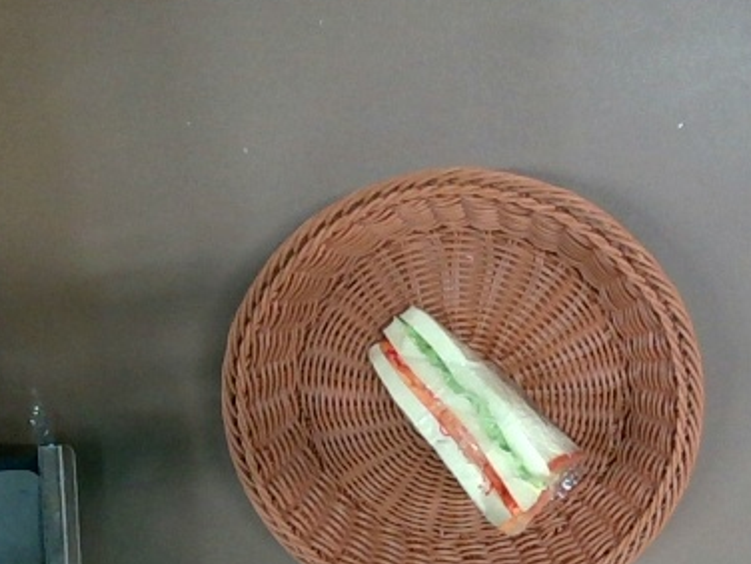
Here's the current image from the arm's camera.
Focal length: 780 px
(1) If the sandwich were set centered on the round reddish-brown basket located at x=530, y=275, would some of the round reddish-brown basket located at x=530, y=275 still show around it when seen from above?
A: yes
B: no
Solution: A
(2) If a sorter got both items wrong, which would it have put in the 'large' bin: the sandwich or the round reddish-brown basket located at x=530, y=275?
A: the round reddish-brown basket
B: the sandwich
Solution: B
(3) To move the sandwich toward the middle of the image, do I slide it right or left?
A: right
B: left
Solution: B
